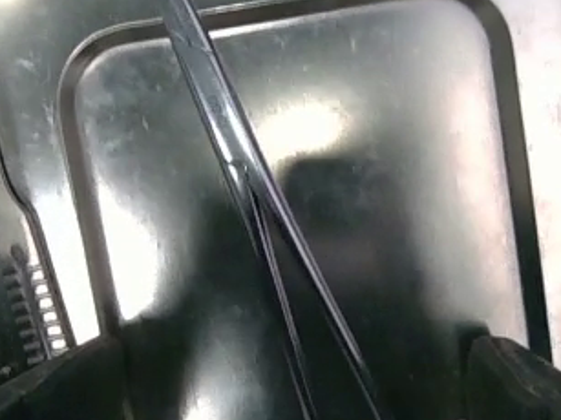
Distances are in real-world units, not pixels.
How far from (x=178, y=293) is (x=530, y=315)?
0.076 metres

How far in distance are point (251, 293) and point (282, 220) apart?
1.7cm

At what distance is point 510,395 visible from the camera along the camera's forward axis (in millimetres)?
106

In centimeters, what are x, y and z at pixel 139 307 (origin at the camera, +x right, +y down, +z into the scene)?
(-3.0, 2.1, 15.4)

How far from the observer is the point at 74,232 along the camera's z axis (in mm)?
154

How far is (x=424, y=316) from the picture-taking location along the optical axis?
15.2cm

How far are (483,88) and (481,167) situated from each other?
16 mm

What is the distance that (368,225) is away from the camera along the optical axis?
15.2cm

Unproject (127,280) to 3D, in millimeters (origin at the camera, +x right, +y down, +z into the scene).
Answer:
(-32, 15, 154)

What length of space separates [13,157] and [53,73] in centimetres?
1.9

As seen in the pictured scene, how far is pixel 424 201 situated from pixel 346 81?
0.098 ft

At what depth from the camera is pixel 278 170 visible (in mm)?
152

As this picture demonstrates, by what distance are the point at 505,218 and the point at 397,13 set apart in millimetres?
48

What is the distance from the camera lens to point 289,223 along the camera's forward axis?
0.499 feet

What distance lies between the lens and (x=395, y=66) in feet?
0.493

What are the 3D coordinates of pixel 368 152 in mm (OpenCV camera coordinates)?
(18, -12, 151)

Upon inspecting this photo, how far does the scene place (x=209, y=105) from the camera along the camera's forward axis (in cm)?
15.2

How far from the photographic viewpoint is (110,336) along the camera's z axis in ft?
0.491
